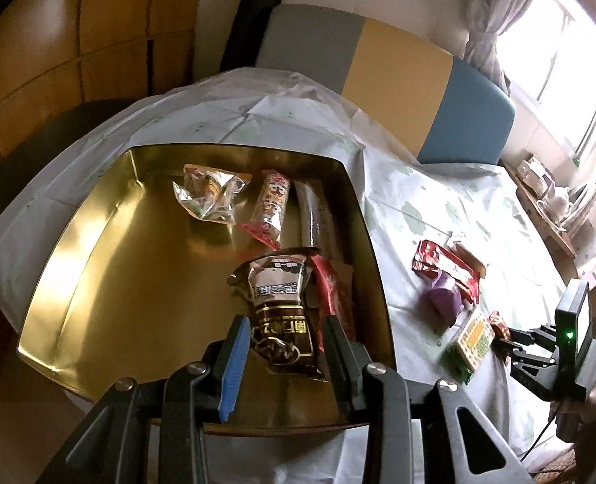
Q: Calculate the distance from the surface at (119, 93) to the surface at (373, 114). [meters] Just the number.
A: 1.055
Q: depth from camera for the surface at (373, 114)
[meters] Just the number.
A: 0.857
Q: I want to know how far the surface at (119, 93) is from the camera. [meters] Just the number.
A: 0.693
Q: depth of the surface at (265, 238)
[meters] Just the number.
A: 0.225
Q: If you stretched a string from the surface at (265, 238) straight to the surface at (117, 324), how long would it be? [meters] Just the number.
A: 0.157
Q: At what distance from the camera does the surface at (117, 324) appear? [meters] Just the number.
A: 0.163
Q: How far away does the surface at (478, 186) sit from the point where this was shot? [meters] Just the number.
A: 0.785
